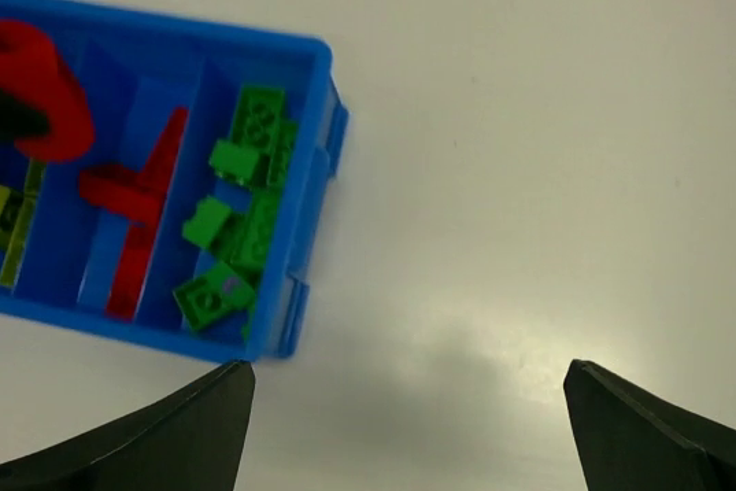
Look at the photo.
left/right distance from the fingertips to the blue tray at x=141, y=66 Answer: Left by 18.8 cm
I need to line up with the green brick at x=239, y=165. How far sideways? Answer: Left by 11.5 cm
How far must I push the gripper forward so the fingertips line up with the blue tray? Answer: 28.5 cm
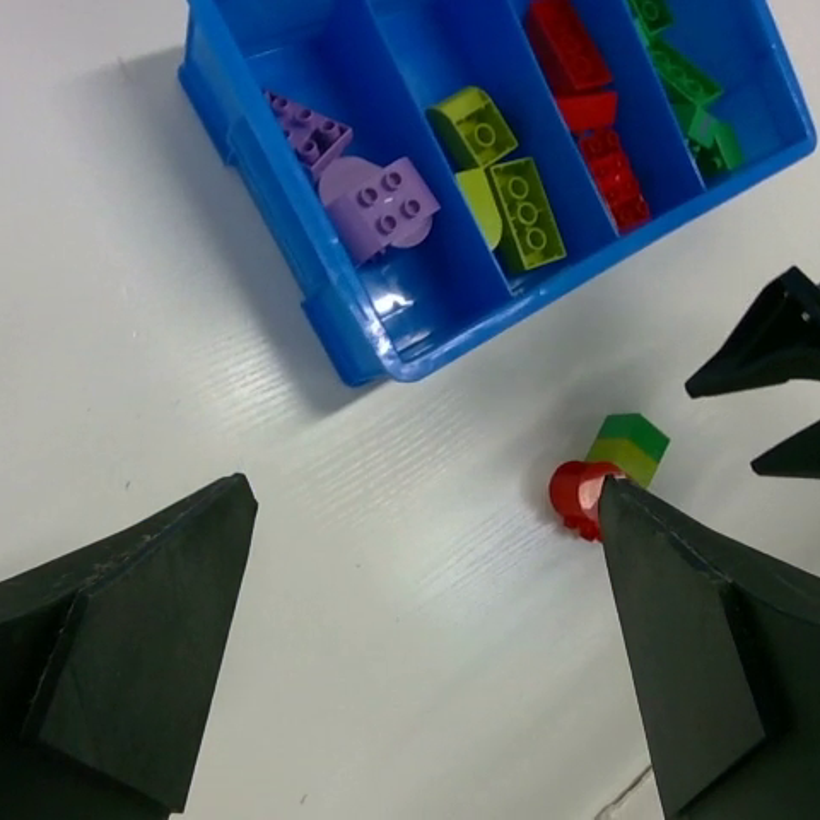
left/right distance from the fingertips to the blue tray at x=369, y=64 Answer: Left by 3.5 cm
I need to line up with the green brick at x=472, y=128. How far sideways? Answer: Right by 2.0 cm
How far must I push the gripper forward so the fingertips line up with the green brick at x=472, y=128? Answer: 30.4 cm
